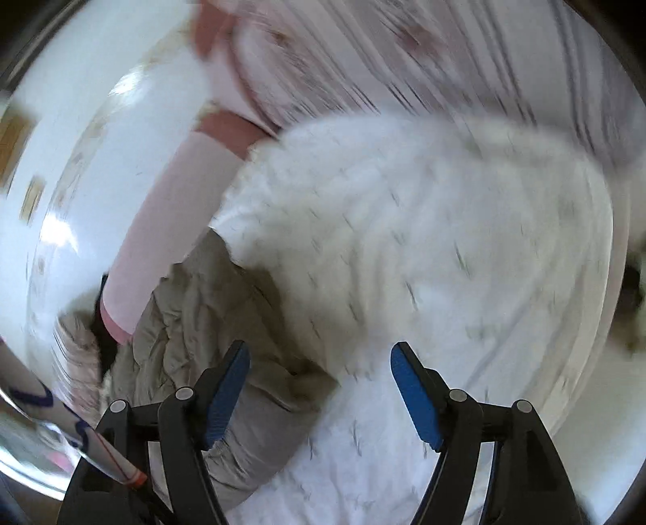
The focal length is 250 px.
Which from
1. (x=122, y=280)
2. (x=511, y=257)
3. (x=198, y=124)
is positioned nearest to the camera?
(x=511, y=257)

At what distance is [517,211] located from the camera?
15.1 centimetres

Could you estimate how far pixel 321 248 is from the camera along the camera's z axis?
0.297 m

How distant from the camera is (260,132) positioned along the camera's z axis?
1.928ft

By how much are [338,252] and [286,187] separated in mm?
222

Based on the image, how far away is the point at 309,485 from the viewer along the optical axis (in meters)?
0.165

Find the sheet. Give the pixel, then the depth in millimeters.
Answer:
(424, 263), 195 millimeters

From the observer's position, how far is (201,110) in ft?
2.211

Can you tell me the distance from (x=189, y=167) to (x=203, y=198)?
10.5 centimetres

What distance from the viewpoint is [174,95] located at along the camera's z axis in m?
0.592

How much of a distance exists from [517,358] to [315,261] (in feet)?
0.765

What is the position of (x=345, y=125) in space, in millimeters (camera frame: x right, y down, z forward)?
(47, -280, 393)

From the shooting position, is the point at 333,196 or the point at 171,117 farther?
the point at 171,117

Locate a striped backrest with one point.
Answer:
(464, 53)

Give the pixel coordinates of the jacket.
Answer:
[194, 315]

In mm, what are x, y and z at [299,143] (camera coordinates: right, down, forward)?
(-45, -296, 490)

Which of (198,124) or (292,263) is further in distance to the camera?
(198,124)

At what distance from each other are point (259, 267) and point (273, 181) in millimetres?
225

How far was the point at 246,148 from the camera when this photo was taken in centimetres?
57.7

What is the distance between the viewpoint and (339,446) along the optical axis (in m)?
0.169
